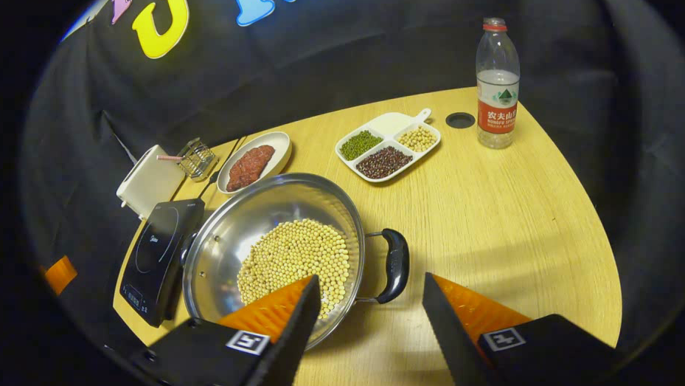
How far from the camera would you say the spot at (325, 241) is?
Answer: 0.306 m
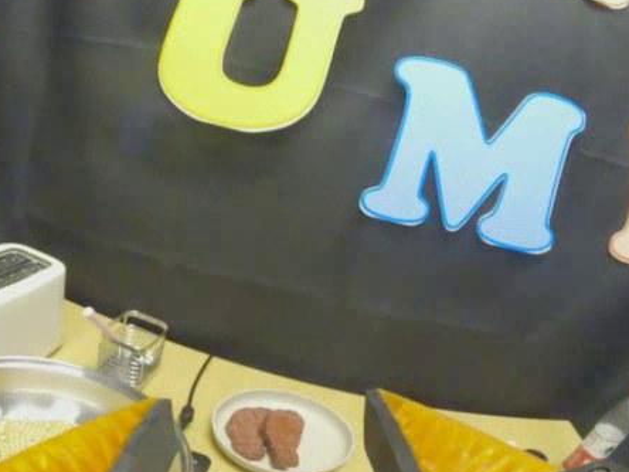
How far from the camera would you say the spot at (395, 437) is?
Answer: 0.125 m
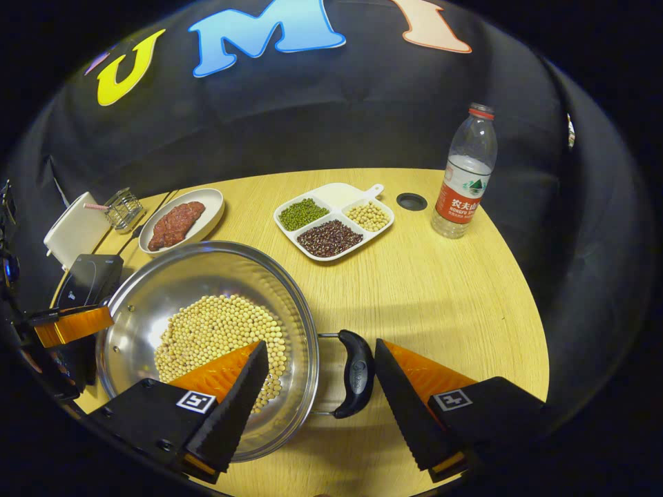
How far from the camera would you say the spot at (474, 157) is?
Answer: 0.200 m
